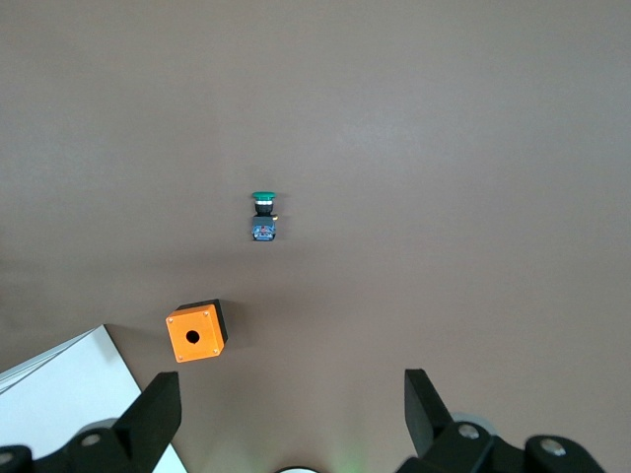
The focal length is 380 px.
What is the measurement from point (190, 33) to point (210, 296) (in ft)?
1.42

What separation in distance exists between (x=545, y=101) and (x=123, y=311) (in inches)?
31.33

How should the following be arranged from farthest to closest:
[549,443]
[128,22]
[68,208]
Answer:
[68,208] → [128,22] → [549,443]

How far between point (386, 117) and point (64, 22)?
0.53 metres

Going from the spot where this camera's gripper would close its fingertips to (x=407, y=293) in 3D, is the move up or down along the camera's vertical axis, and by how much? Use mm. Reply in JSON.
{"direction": "down", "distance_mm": 36}

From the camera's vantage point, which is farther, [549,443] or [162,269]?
[162,269]

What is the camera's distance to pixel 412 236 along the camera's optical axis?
64.7 cm

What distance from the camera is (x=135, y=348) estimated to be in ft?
2.23

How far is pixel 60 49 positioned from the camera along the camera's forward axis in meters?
0.60

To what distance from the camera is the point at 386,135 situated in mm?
623

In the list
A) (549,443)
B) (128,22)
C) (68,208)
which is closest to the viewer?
(549,443)

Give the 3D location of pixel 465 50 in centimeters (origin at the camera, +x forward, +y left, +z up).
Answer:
(60.3, -23.6, 29.9)

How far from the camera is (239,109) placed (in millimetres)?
618

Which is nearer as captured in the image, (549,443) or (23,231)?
(549,443)

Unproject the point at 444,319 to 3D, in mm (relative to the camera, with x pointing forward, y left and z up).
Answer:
(669, -222, -144)

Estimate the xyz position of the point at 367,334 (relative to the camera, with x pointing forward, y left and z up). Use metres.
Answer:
(0.674, -0.088, -0.170)

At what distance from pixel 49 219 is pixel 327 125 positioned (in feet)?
1.63

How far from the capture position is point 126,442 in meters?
0.11

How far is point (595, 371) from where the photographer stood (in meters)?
0.68

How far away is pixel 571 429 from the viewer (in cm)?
70.0

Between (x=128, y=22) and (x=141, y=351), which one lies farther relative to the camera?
(x=141, y=351)

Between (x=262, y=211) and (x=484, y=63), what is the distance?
0.43 meters

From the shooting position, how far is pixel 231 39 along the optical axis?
60.1 centimetres

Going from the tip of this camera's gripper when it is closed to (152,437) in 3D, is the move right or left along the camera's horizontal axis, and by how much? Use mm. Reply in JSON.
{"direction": "left", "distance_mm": 44}

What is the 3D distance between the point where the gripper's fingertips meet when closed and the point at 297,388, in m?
0.57

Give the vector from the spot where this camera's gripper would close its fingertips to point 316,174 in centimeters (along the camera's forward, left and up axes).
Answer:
(46.9, -1.0, 16.4)

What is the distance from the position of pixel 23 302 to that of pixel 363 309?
0.60m
